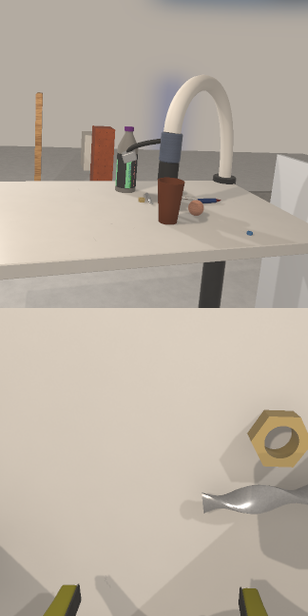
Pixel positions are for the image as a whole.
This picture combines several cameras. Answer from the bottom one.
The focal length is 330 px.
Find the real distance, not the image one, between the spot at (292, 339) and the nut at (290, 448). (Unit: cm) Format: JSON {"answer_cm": 4.0}
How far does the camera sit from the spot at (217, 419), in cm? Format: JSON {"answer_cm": 12.8}
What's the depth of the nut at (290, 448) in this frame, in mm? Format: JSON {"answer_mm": 124}
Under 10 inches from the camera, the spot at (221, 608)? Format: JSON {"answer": true}
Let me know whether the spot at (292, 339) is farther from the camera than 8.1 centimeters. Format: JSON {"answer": true}
